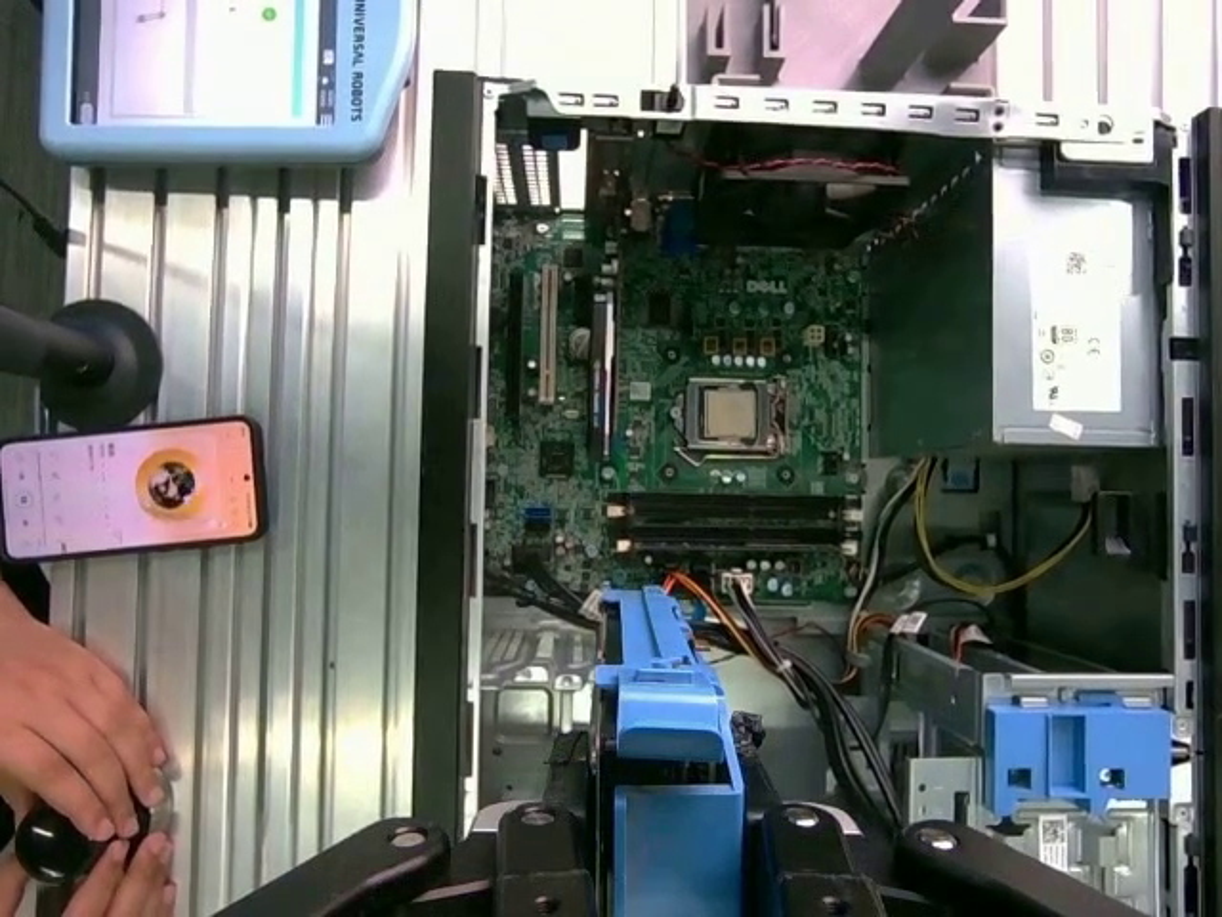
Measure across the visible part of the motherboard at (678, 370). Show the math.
Real size ≈ 20.2 cm
Endpoints: (667, 567), (685, 251)
Size in pixels = √((685 − 667)² + (567 − 251)²) = 317 px
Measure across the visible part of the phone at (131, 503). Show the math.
Real size ≈ 7.6 cm
Endpoints: (124, 430), (137, 552)
Size in pixels = √((137 − 124)² + (552 − 430)²) = 123 px
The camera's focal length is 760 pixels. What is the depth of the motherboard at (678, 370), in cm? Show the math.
Depth = focal length × real size ÷ size in pixels = 760 × 20.2 ÷ 317 = 48.4 cm
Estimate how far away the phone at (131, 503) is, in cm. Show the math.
Depth = focal length × real size ÷ size in pixels = 760 × 7.6 ÷ 123 = 47.0 cm
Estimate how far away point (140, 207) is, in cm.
48.7
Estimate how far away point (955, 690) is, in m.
0.36
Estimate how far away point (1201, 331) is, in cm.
34.1
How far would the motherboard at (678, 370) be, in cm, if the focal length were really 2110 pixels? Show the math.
Depth = focal length × real size ÷ size in pixels = 2110 × 20.2 ÷ 317 = 134.5 cm
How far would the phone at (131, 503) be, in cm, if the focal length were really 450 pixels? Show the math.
Depth = focal length × real size ÷ size in pixels = 450 × 7.6 ÷ 123 = 27.8 cm
